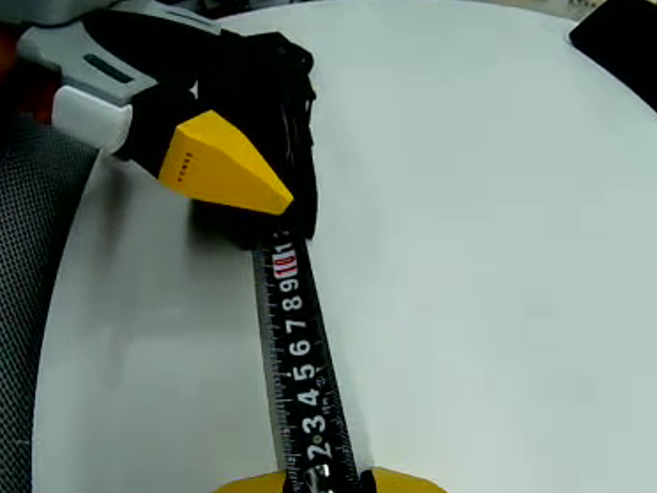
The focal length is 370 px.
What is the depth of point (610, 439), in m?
0.120
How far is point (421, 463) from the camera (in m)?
0.126
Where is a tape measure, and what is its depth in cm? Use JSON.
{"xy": [311, 433], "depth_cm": 11.0}
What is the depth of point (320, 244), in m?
0.178
